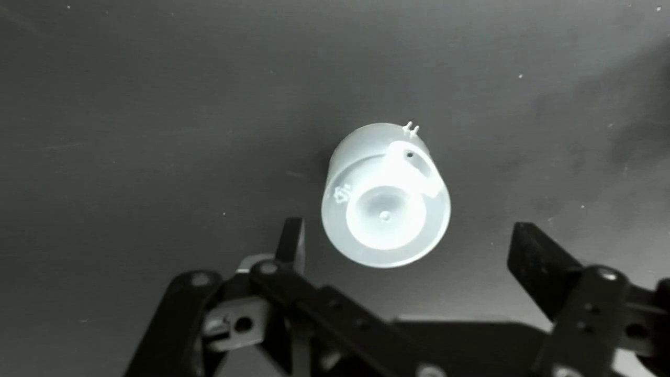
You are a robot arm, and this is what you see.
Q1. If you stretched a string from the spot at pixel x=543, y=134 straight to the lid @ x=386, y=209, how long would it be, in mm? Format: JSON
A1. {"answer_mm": 112}

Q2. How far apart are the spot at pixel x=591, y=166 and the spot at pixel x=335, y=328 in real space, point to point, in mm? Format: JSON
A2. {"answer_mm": 202}

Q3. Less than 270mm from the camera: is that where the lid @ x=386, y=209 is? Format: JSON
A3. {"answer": true}

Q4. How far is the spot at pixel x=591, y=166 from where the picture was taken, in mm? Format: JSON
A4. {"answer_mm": 218}

